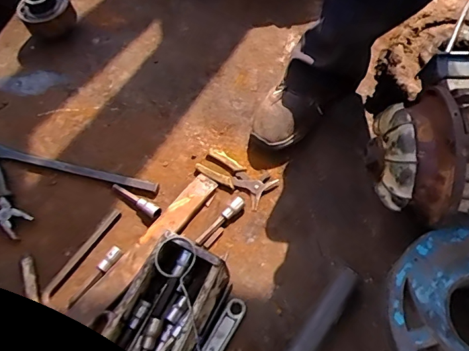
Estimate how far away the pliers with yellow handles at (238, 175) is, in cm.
72.8
